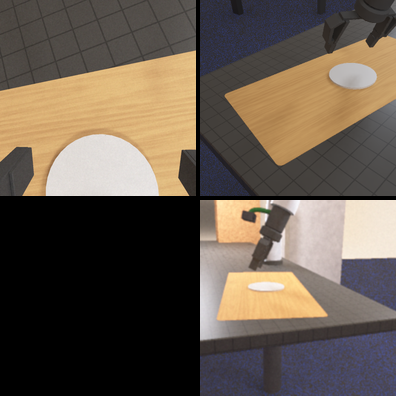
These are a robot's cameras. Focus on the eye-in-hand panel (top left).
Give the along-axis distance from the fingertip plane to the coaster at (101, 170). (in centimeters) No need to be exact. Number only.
4
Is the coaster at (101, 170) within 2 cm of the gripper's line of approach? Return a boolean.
False
